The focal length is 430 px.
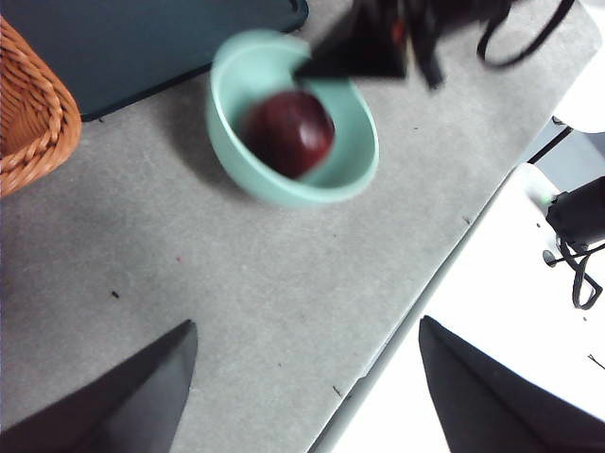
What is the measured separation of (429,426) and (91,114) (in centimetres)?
32.7

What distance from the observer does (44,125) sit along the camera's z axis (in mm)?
221

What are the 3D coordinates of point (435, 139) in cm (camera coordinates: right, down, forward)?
(13.1, -9.2, 44.8)

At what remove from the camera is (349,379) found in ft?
1.009

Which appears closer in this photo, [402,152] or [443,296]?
[443,296]

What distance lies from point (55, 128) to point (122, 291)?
0.100 m

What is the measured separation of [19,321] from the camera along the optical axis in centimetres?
23.3

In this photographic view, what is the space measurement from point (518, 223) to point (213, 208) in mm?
324

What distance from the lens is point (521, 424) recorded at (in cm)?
7.2

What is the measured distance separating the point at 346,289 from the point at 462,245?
14.1 centimetres

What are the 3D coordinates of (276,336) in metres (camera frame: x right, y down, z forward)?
(-0.023, 0.075, 0.295)

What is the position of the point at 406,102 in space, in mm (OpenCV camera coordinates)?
(102, -131, 450)

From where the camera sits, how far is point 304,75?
31.3 centimetres

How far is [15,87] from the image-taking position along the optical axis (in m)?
0.228

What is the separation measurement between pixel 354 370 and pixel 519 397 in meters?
0.244

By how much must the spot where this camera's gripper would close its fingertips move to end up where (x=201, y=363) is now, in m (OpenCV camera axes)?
(-0.068, 0.056, 0.144)

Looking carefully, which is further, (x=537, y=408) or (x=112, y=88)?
(x=112, y=88)

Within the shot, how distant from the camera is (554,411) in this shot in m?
0.075

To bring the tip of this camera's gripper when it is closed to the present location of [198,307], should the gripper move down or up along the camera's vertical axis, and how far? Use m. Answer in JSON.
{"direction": "down", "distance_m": 0.022}

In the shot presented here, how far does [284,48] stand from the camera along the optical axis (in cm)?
30.4

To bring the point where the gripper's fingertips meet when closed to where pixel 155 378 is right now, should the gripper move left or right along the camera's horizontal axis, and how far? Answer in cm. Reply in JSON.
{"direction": "left", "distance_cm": 3.5}

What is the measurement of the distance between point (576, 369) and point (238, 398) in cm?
33.5

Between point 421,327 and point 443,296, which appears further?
point 443,296

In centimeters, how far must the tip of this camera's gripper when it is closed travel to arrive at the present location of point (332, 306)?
20.3

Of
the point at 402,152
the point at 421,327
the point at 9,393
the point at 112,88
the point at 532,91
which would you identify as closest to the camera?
the point at 421,327

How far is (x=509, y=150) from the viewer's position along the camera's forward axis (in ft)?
1.639

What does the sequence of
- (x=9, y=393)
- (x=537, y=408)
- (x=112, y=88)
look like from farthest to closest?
(x=112, y=88), (x=9, y=393), (x=537, y=408)
